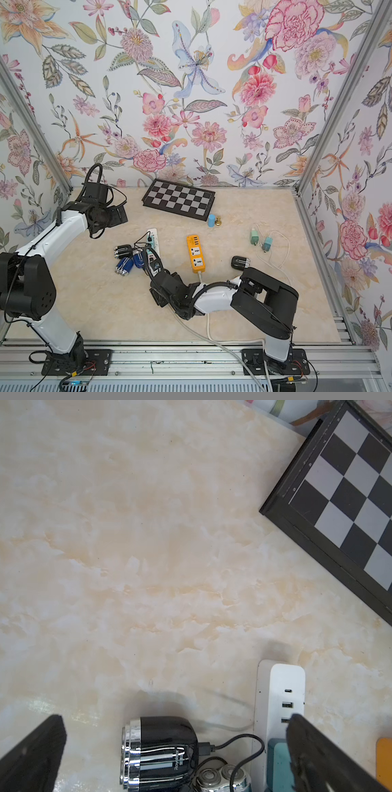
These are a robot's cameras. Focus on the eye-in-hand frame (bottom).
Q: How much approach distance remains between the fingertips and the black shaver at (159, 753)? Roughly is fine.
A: approximately 6 cm
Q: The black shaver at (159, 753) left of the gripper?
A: yes
